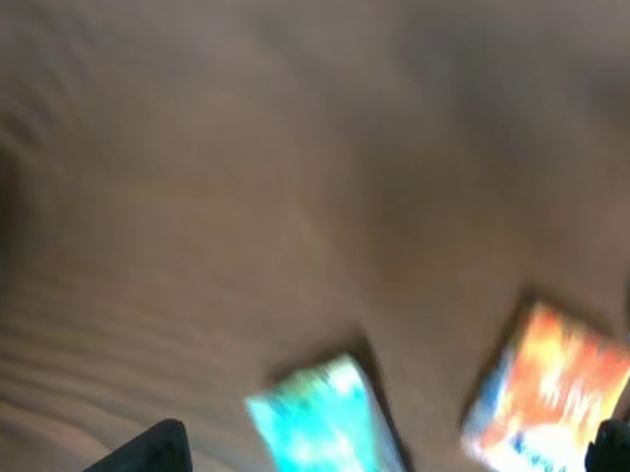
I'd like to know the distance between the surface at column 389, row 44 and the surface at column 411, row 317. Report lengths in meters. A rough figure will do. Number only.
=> 0.16
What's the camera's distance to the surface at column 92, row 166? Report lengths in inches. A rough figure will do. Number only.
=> 12
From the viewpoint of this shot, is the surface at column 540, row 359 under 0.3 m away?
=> yes
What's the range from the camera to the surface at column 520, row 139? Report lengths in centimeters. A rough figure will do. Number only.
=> 30
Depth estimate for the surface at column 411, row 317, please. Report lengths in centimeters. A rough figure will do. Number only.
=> 27
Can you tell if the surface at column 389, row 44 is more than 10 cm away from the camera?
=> yes
